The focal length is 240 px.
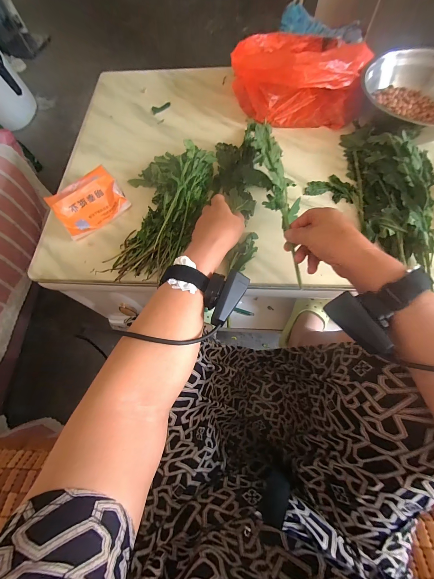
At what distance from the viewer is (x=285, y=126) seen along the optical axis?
56.3 cm

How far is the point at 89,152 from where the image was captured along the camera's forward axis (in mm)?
566

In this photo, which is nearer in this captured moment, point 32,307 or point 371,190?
point 371,190

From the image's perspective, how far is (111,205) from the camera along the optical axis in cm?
48.7

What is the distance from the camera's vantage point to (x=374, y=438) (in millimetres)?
280

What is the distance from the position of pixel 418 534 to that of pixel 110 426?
0.545 metres

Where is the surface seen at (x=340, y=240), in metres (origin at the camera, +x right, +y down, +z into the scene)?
(0.148, -0.058, 0.290)

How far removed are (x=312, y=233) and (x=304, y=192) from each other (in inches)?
8.43

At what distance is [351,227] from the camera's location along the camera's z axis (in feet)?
0.967

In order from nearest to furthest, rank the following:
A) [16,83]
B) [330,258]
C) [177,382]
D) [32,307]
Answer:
1. [177,382]
2. [330,258]
3. [32,307]
4. [16,83]

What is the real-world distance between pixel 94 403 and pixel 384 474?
1.064 ft

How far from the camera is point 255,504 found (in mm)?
328

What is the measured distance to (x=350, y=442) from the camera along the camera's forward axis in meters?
0.304

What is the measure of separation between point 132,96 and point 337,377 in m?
0.788

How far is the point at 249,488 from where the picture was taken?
35.1 centimetres

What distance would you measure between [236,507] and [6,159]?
1159mm

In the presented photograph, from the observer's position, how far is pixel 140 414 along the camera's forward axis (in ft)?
0.742

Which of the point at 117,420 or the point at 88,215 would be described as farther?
the point at 88,215

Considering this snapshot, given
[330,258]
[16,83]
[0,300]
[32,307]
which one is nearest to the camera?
[330,258]

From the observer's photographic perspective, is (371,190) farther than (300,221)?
Yes

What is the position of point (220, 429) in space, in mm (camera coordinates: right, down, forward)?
(5, 246, 427)

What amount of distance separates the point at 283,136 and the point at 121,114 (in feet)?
1.346

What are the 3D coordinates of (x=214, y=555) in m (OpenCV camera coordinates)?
(-0.003, 0.253, 0.232)
